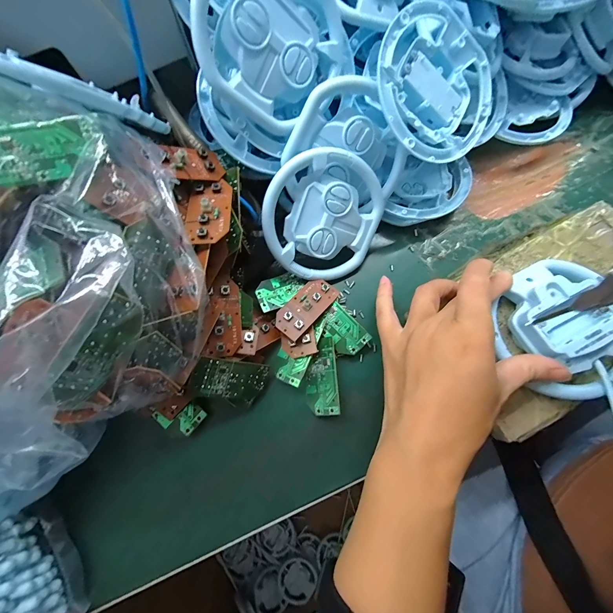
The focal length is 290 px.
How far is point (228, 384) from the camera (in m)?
0.218
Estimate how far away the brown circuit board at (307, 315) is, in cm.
24.8
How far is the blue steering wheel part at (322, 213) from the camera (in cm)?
24.8
